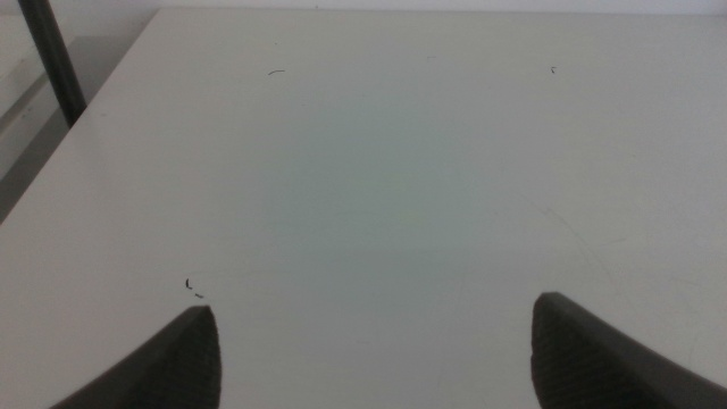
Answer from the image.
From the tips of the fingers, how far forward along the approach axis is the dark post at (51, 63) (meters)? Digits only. 0.28
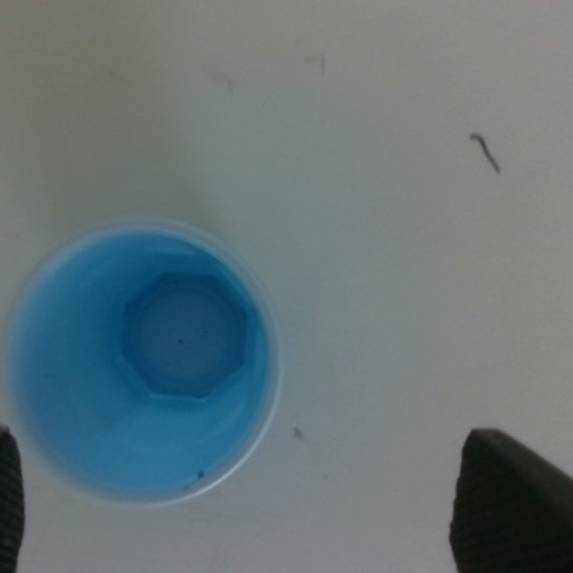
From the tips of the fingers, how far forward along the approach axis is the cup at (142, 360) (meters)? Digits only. 0.14
